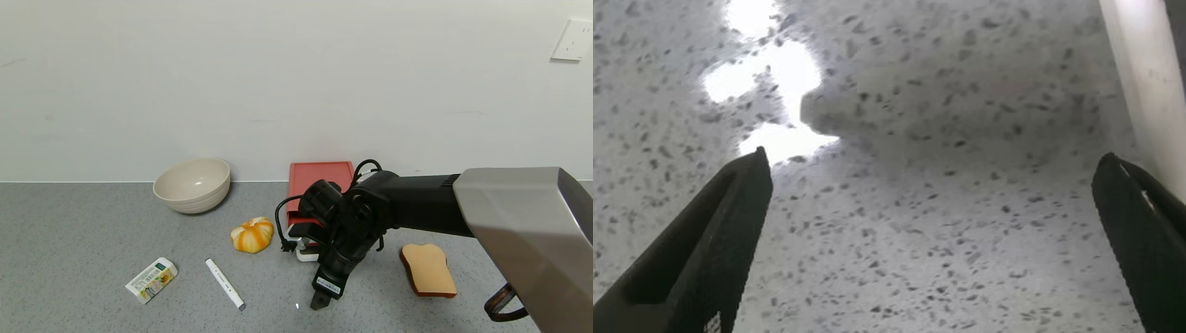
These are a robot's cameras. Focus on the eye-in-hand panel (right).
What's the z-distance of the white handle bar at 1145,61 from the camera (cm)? 12.9
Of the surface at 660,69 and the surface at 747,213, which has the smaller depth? surface at 747,213
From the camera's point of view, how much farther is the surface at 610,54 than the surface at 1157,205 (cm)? 4.7
